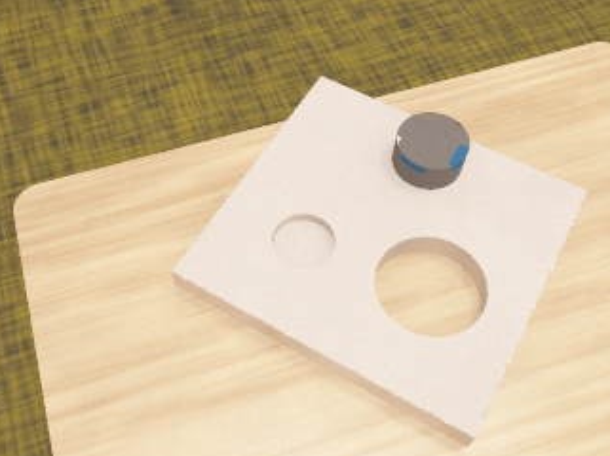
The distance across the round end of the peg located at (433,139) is 3.2 centimeters.
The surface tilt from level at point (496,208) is 0°.
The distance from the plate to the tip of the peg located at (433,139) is 1.5 centimeters.
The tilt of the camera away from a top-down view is 32°.
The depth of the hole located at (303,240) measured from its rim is 0.6 centimeters.
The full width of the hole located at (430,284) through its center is 4.7 centimeters.
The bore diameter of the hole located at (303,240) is 2.7 centimeters.
